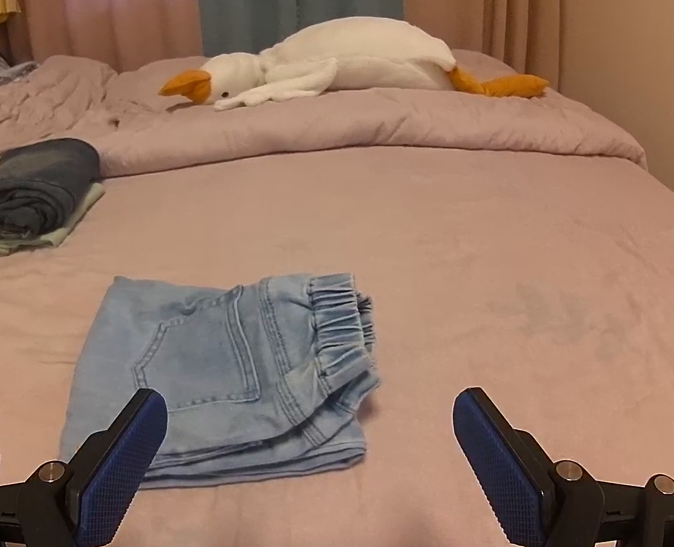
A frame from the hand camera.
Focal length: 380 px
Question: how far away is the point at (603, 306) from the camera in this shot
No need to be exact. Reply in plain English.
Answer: The camera is separated from the point at (603, 306) by 35 cm.

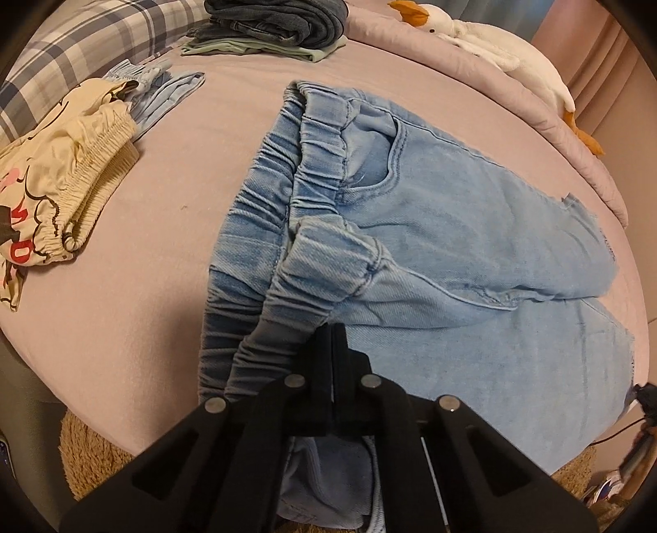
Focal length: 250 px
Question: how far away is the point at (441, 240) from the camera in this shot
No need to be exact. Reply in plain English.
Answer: The camera is separated from the point at (441, 240) by 14 cm.

